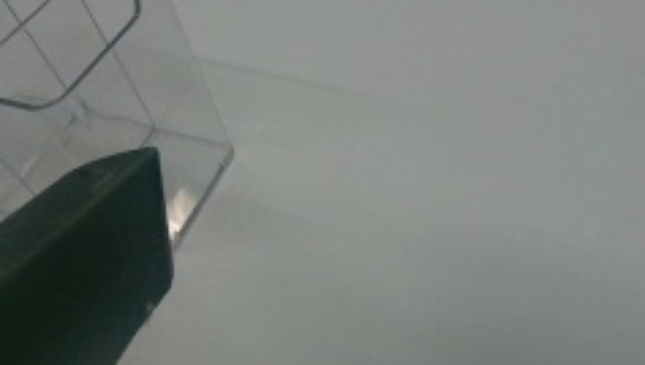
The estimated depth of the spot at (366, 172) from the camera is 24.3 cm.
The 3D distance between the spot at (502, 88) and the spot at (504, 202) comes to 6.1 cm.
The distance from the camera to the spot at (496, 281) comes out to 20.7 cm.
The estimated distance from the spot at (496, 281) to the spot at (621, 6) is 16.5 cm.
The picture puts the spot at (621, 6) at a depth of 27.3 cm.
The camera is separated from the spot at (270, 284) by 22.3 cm.
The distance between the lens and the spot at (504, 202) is 22.4 cm.
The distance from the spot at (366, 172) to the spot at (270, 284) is 5.8 cm.
